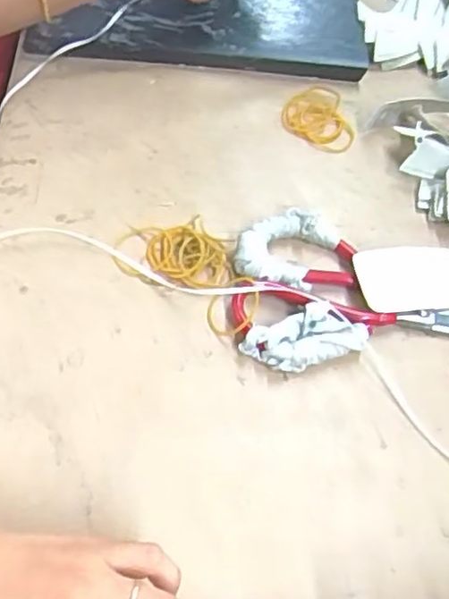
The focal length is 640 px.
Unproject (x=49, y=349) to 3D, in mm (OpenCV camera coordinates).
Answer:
(-115, 33, 423)

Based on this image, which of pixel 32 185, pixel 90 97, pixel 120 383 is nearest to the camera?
pixel 120 383

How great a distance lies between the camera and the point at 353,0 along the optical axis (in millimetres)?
617

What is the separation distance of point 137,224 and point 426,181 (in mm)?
237

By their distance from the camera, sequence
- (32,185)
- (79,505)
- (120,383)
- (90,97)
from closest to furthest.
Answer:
(79,505), (120,383), (32,185), (90,97)

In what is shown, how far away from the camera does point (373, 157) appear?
54.3cm

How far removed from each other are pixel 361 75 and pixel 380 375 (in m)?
0.30

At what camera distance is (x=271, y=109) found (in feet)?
1.84

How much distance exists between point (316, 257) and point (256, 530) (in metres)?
0.20

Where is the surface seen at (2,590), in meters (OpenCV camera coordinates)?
(-0.093, 0.122, 0.274)

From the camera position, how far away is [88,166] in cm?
50.9

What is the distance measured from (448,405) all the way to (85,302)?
0.840ft

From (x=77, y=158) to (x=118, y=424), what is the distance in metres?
0.23

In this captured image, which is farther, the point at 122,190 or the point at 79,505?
the point at 122,190

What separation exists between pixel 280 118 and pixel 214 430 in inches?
11.32

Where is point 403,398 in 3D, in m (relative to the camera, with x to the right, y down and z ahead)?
(0.120, 0.066, 0.433)

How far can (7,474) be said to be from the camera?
381 millimetres

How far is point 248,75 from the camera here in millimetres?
580

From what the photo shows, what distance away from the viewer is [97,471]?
1.265 feet

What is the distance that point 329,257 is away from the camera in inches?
18.99

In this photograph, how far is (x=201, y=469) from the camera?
0.39m

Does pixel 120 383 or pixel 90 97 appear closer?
pixel 120 383

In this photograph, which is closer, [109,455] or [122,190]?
[109,455]
